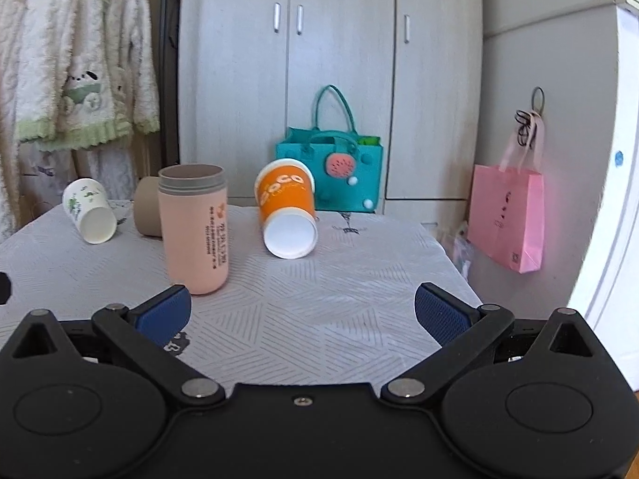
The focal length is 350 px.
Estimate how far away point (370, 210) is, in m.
1.01
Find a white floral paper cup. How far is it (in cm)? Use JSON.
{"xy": [85, 200], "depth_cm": 38.1}
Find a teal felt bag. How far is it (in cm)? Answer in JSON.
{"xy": [345, 162], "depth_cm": 92.3}
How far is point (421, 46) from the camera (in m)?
1.03
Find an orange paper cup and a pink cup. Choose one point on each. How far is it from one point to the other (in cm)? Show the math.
Orange paper cup: at (283, 189), depth: about 41.7 cm
Pink cup: at (192, 193), depth: about 27.2 cm
Gap in the image plane: about 6.7 cm
Depth gap = 41.7 - 27.2 = 14.5 cm
Straight-line distance = sqrt(gap in the image plane^2 + depth gap^2) = sqrt(6.7^2 + 14.5^2) = 16.0 cm
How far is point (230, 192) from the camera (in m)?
1.15
